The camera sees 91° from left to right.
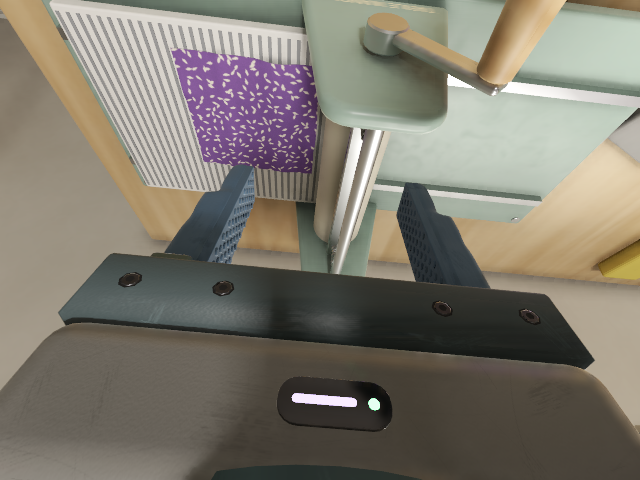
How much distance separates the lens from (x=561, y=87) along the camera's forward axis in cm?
29.2

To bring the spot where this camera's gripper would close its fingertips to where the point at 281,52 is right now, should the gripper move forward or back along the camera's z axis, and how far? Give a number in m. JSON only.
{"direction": "forward", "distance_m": 0.105}

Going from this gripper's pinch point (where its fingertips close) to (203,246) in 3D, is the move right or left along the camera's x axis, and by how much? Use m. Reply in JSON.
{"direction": "left", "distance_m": 0.042}

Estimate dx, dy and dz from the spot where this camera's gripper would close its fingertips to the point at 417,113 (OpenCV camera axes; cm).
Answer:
(4.9, -4.4, 1.0)

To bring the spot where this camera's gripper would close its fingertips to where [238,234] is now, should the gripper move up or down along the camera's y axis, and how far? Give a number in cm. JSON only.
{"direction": "down", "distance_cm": 2.2}

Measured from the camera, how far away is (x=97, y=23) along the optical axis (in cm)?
25.7

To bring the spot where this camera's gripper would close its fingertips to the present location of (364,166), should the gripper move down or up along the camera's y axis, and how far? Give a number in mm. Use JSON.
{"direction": "up", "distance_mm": 26}

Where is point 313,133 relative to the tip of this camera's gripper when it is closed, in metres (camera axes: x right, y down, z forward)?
(-0.011, -0.087, 0.170)

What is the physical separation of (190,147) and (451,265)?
33.7cm

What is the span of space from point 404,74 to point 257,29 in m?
0.137

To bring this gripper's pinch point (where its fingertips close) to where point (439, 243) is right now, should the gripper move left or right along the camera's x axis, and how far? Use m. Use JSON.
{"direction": "right", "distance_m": 0.040}

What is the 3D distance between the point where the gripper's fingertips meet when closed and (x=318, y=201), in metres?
0.201

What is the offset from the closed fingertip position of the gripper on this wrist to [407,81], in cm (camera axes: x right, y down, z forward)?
(4.7, -6.9, 2.5)

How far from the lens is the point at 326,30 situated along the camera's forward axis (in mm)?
212

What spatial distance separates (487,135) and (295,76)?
0.725 ft

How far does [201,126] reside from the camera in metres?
0.334

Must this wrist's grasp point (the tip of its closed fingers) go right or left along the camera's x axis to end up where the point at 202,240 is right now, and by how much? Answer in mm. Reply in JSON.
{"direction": "left", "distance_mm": 43}

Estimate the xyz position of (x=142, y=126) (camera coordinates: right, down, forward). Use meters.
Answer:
(-0.190, -0.122, 0.340)

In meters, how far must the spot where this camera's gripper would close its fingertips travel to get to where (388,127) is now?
0.052

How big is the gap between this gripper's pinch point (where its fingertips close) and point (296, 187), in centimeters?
25.0
